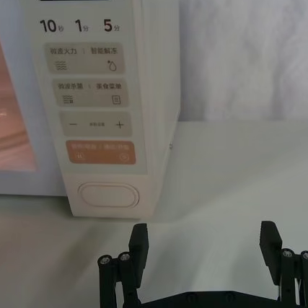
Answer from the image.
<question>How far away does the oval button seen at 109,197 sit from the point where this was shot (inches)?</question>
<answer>10.4</answer>
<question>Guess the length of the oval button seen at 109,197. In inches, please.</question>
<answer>2.2</answer>
